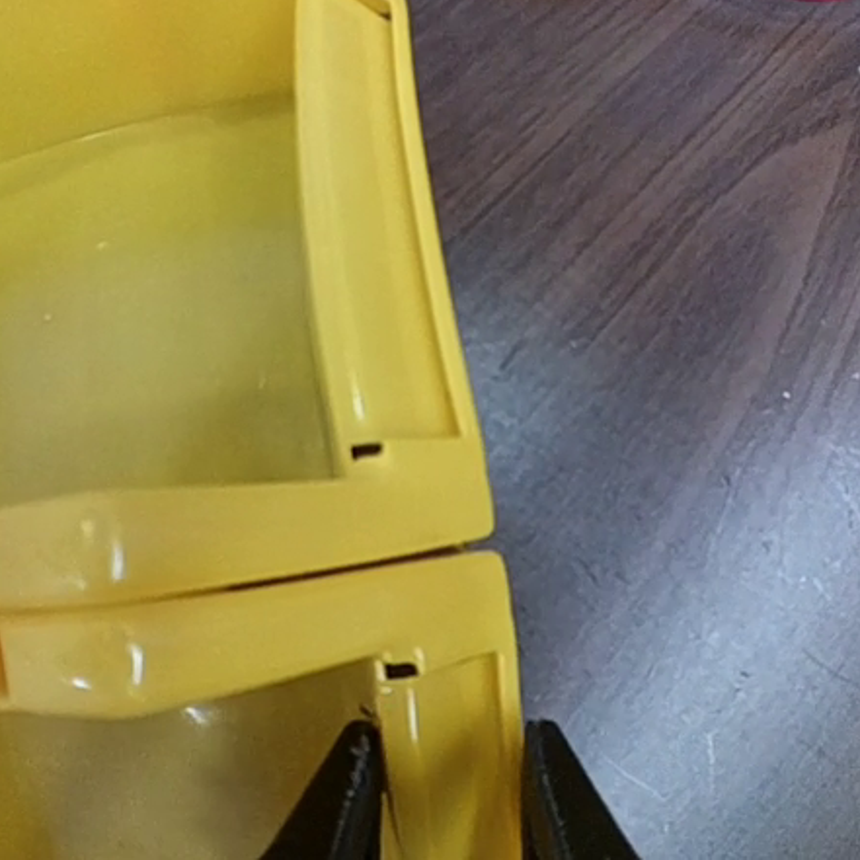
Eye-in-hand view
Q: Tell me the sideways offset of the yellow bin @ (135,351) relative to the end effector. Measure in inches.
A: 2.7 inches to the left.
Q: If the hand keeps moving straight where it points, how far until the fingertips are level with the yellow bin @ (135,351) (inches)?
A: 2.5 inches.
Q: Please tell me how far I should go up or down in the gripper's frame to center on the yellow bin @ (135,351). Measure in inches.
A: 1.7 inches up.
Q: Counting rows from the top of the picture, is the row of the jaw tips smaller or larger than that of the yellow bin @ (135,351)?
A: Larger.
